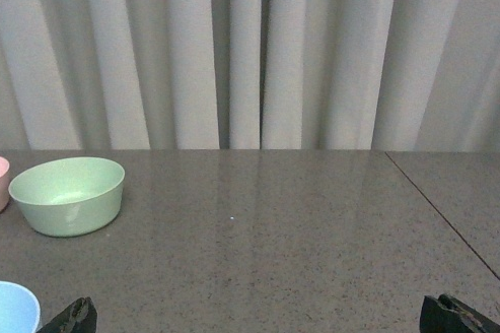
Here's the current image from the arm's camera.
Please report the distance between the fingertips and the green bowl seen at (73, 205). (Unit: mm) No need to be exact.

320 mm

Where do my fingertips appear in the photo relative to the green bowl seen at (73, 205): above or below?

below

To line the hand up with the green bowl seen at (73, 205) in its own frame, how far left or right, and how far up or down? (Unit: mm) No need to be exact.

144 mm to the left, 115 mm down

